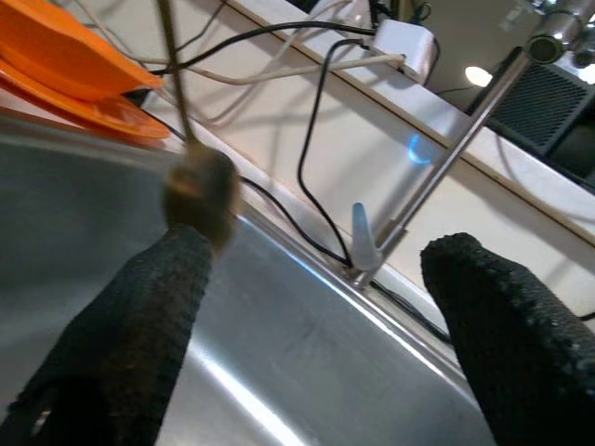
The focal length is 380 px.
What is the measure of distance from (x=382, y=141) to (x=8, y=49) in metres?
0.417

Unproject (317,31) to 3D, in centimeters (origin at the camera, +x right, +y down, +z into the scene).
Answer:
(2.4, -24.3, 48.3)

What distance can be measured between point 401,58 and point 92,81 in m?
0.333

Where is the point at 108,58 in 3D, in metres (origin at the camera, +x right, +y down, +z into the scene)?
(-0.176, -0.145, 0.337)

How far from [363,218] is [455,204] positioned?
0.472 feet

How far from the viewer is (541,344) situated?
0.061m

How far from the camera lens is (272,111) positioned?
1.755ft

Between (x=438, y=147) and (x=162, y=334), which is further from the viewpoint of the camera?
(x=438, y=147)

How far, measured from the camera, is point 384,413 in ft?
1.245

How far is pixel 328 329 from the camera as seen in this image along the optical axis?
401 mm

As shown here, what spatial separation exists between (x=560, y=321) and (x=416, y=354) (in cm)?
35.4

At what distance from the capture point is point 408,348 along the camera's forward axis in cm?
38.6

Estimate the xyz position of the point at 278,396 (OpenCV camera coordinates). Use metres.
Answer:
(-0.023, 0.198, 0.405)

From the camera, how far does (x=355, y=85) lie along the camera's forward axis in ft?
1.626

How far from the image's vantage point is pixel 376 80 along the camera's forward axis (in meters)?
0.464

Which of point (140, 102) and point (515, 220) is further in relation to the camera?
point (140, 102)

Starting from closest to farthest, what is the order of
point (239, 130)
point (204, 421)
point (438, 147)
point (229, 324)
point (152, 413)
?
point (152, 413) → point (204, 421) → point (229, 324) → point (438, 147) → point (239, 130)

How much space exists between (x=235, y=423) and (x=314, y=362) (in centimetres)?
10.2

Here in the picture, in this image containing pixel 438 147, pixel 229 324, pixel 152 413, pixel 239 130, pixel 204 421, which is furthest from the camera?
pixel 239 130

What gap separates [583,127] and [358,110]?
1.012 ft

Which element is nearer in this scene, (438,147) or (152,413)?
(152,413)

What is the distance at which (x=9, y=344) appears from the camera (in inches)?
12.25

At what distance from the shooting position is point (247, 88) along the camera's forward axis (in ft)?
1.785
